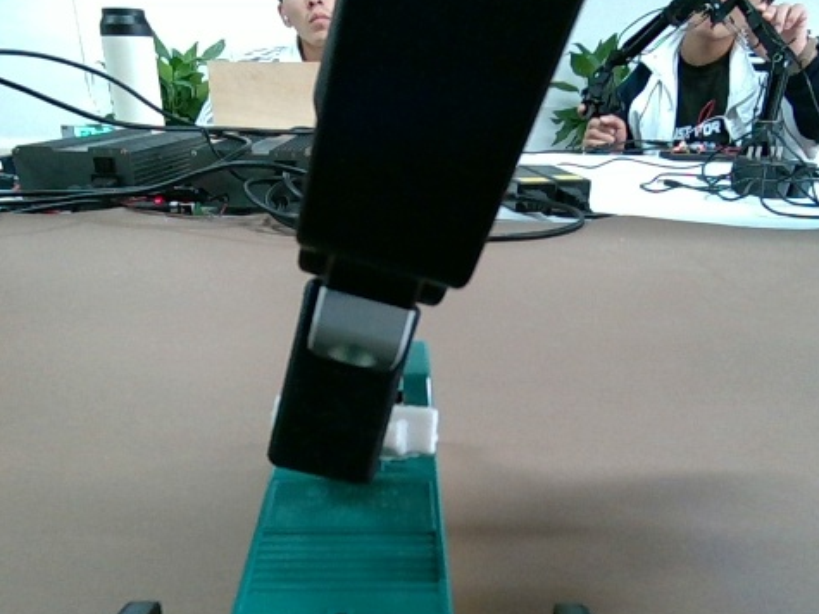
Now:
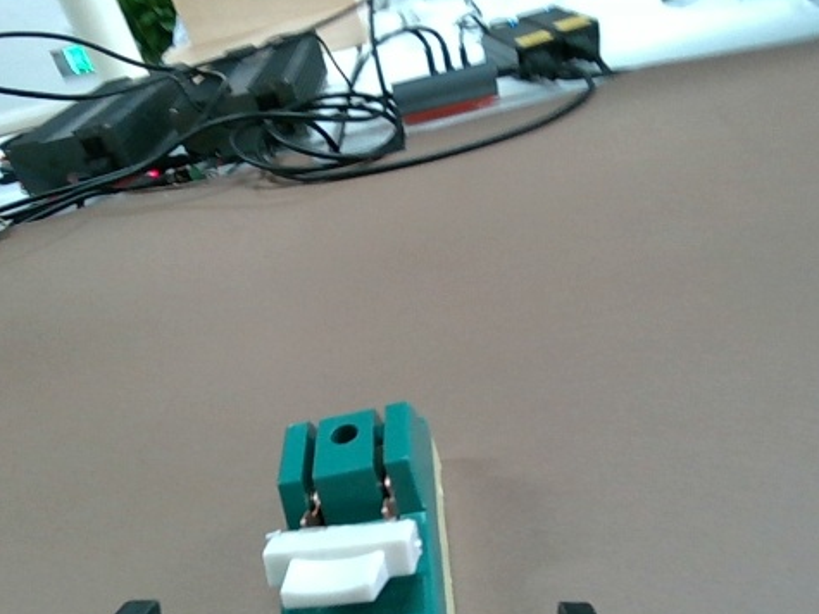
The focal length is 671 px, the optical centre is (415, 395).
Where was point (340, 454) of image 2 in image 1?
hidden
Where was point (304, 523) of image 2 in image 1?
hidden
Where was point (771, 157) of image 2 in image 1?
[741, 290]
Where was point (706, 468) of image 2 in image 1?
[694, 482]
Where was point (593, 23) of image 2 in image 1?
[587, 181]
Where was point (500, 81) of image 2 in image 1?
[498, 206]
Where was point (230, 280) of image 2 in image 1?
[222, 285]
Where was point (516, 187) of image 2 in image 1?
[511, 270]
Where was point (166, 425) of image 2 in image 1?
[135, 375]
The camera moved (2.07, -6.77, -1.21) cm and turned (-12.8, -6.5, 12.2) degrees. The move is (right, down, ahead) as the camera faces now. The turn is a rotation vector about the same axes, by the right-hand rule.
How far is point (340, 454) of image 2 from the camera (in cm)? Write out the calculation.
Same point in image 1: hidden, so can't triangulate
Depth by eye: about 20.1 cm
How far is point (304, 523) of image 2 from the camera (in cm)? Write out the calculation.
Same point in image 1: hidden, so can't triangulate
Depth by eye: about 19.9 cm
